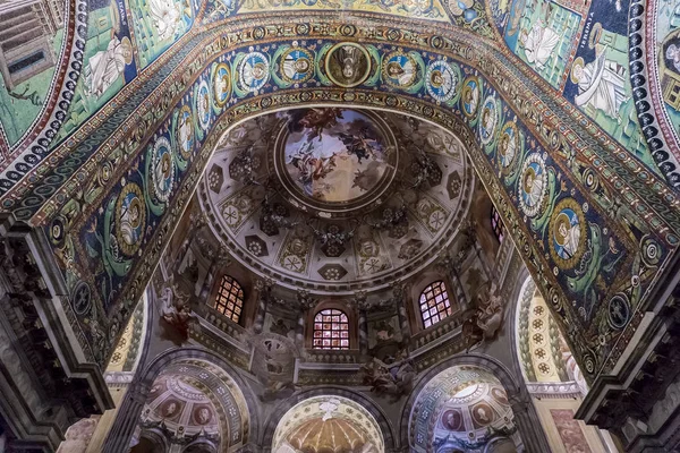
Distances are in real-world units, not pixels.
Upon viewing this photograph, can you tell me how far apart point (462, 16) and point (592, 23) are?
157 inches

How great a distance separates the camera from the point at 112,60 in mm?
7609

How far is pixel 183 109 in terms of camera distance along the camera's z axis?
9148 millimetres

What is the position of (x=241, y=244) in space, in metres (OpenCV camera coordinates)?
(-4.09, 0.73, 18.50)

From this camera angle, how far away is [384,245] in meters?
19.9

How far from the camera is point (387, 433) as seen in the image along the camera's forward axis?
1393 centimetres

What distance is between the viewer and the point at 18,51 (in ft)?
19.5

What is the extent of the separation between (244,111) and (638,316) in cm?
987

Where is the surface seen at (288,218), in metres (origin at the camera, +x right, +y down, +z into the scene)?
(-2.35, -0.39, 20.22)

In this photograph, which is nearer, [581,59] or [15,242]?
[15,242]

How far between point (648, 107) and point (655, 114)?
17 cm

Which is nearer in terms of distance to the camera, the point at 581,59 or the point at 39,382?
the point at 39,382

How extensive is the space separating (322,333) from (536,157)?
11666mm

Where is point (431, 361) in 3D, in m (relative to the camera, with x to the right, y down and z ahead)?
(3.09, 4.58, 15.02)

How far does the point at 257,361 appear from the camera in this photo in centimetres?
1530

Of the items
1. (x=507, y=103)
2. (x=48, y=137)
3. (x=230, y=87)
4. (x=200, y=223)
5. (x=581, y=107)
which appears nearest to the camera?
(x=48, y=137)

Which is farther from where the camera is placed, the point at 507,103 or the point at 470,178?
the point at 470,178

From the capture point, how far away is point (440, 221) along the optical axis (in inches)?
730

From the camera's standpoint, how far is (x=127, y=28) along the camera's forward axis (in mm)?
7953

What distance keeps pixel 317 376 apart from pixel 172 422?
515cm

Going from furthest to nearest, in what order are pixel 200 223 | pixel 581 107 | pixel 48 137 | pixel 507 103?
pixel 200 223, pixel 507 103, pixel 581 107, pixel 48 137

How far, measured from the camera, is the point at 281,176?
1983cm

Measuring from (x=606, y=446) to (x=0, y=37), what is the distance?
1397 centimetres
